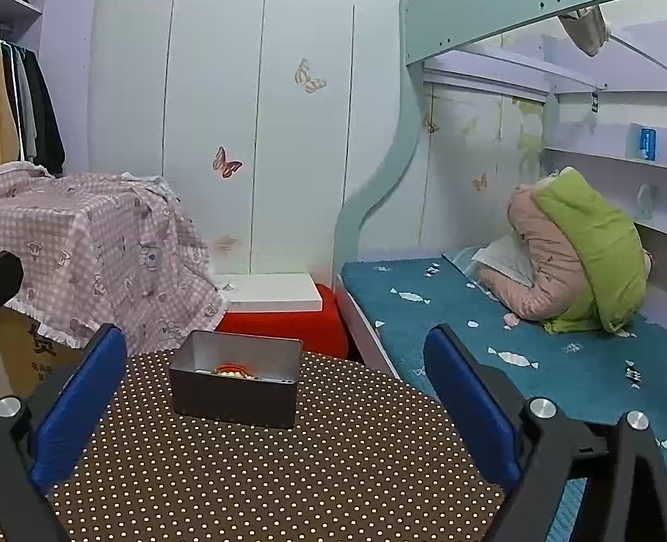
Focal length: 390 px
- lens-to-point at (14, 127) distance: 0.9 m
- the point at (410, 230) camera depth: 1.8 m
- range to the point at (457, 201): 1.8 m
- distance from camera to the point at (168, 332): 1.3 m
